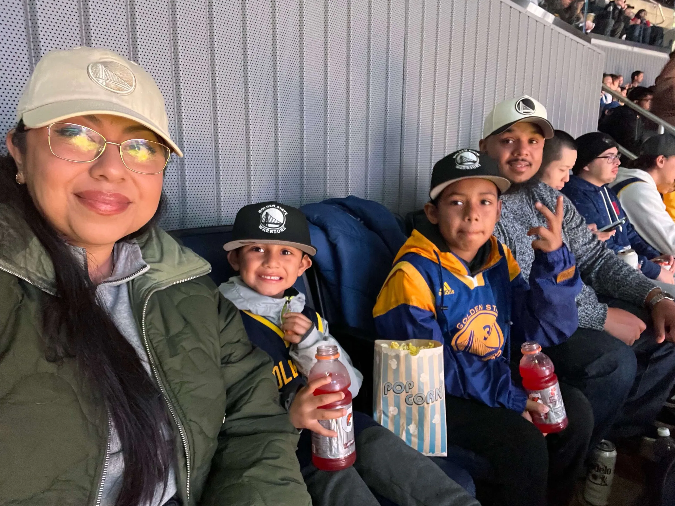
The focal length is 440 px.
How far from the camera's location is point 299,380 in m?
1.41

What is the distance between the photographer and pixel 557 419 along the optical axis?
155 centimetres

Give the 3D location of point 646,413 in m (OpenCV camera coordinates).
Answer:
(1.65, 0.86, 2.35)

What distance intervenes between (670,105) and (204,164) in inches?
276

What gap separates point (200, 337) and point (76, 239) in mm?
340

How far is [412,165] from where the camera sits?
305 cm

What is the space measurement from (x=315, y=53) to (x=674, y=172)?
331 centimetres

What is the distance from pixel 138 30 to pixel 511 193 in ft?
6.09

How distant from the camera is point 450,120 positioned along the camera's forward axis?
10.9ft

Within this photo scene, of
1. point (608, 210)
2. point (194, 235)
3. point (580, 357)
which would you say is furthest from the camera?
point (608, 210)

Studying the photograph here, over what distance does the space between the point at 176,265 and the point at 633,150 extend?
6.70 metres

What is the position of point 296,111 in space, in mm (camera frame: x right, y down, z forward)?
(-208, -718, 2218)

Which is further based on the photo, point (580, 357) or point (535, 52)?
point (535, 52)

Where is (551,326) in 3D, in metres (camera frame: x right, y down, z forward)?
(0.90, 0.31, 1.84)

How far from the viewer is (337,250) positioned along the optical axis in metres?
1.84

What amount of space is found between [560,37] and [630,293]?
11.0 feet

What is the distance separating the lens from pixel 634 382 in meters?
2.28

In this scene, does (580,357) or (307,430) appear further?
(580,357)

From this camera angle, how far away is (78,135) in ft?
2.77

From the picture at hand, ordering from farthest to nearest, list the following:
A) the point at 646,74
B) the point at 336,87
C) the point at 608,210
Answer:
the point at 646,74 > the point at 608,210 > the point at 336,87

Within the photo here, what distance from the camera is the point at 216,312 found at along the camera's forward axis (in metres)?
1.12

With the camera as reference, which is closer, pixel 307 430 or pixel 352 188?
pixel 307 430

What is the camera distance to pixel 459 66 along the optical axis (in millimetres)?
3307
